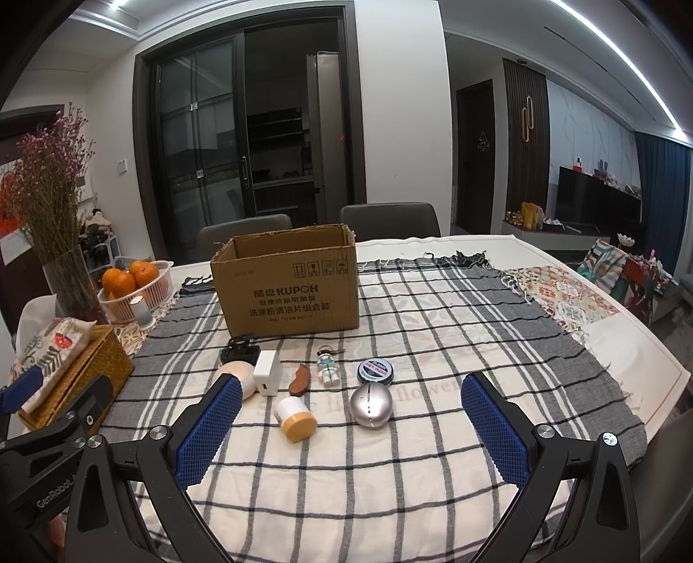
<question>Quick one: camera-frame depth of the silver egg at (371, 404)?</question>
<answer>Roughly 0.292 metres.</answer>
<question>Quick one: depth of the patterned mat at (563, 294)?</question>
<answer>Roughly 0.523 metres.</answer>
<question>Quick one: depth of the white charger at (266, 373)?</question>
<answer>Roughly 0.324 metres.</answer>
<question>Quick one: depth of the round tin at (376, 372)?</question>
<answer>Roughly 0.351 metres.</answer>
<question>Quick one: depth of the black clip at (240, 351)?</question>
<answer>Roughly 0.387 metres.</answer>
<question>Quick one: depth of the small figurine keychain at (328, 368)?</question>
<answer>Roughly 0.362 metres.</answer>
